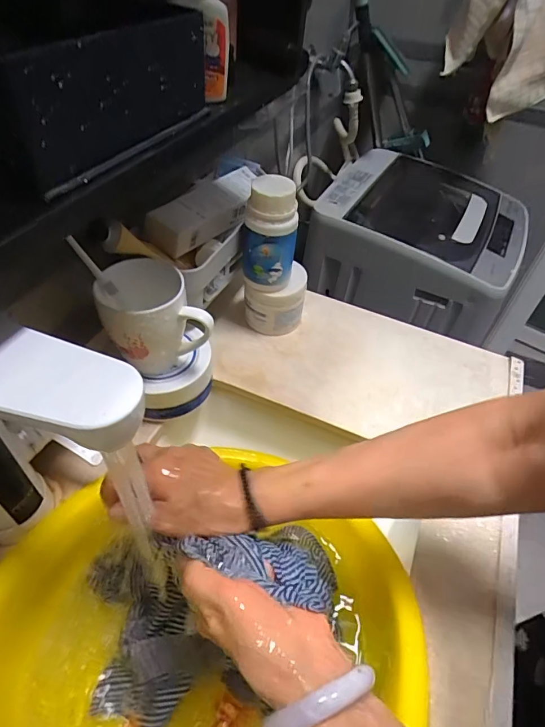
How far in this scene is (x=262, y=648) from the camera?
250 mm

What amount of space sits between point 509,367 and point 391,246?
346 millimetres

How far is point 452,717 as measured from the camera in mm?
330

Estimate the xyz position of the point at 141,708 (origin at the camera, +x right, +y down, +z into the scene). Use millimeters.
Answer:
(-110, 291, 363)

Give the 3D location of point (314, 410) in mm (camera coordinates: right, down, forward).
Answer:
(51, 56, 522)

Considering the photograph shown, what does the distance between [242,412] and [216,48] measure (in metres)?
0.38

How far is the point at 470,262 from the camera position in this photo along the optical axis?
852 mm

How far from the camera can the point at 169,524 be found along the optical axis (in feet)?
1.03

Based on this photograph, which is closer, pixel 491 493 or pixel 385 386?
pixel 491 493

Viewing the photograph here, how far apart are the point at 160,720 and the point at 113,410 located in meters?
0.31

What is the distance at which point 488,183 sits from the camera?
115.7 cm

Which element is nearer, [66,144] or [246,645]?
[66,144]

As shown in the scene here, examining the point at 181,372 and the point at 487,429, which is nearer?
the point at 487,429

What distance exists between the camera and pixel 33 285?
0.40 meters

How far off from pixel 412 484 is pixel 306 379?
0.27 m

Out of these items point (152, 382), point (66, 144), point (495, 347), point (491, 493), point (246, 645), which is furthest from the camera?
point (495, 347)

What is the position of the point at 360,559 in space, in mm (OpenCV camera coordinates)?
(89, 198, 435)

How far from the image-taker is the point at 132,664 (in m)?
0.37

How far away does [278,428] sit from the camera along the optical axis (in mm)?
548

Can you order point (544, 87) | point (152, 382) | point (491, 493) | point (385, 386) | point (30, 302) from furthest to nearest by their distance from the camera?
point (544, 87), point (385, 386), point (152, 382), point (30, 302), point (491, 493)

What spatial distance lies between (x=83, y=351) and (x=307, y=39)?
0.90 meters

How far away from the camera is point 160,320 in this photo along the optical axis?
0.40 m

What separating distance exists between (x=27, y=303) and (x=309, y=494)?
31.1cm
